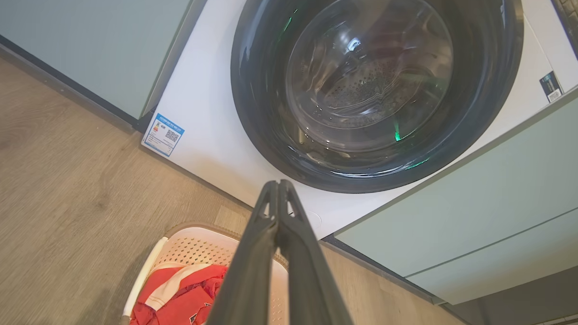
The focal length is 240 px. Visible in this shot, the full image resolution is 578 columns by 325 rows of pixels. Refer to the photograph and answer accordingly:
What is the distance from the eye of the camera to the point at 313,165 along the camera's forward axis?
20.62 inches

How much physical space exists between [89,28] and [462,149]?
755mm

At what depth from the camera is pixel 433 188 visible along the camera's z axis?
615 mm

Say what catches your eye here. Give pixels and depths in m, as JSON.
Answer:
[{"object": "basket", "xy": [189, 246], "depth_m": 0.418}]

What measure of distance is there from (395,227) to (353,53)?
1.799 ft

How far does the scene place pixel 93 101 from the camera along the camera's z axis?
0.517 m

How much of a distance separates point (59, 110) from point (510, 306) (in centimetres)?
188.9

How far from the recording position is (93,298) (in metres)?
0.376

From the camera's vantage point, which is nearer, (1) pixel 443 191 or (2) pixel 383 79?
(2) pixel 383 79

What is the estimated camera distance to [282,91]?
17.68 inches

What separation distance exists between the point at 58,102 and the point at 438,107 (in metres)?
0.845

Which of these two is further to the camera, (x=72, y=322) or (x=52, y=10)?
(x=52, y=10)

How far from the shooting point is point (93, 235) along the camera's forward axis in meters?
0.428

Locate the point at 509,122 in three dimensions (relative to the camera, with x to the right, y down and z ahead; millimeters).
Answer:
(453, -82, 472)

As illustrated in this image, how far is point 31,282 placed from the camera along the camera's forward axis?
33.6cm

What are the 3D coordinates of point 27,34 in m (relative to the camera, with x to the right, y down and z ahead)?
(-0.527, -0.259, 0.421)

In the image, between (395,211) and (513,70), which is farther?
(395,211)

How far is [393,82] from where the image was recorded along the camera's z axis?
452 mm
